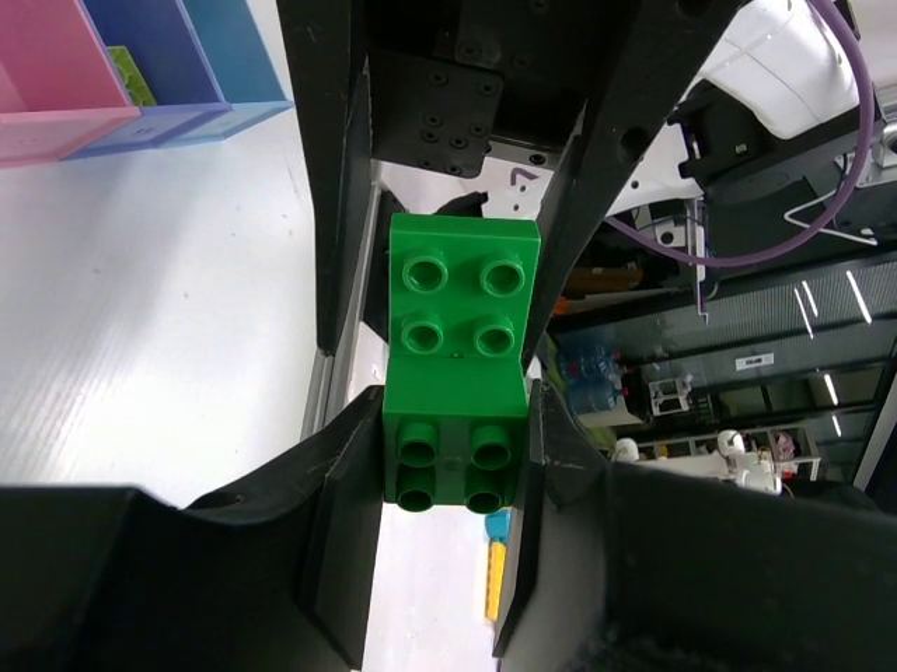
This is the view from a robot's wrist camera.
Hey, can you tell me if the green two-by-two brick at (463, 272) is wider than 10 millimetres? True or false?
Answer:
true
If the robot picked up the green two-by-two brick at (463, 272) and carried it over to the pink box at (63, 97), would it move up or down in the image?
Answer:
up
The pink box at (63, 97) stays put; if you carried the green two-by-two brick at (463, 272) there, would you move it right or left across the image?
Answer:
left
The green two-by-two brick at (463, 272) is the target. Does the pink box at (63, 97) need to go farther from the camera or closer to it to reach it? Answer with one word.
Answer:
closer
